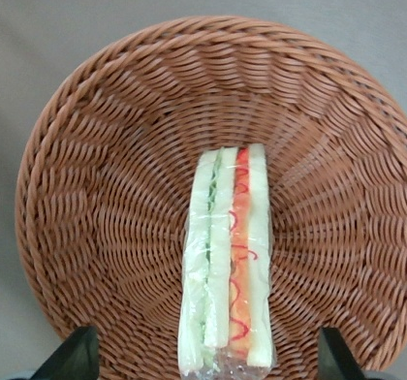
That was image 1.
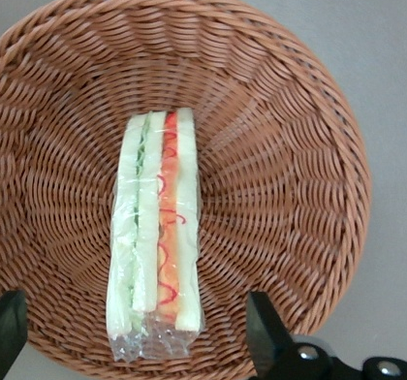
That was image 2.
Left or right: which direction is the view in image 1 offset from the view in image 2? left
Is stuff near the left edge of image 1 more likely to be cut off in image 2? yes
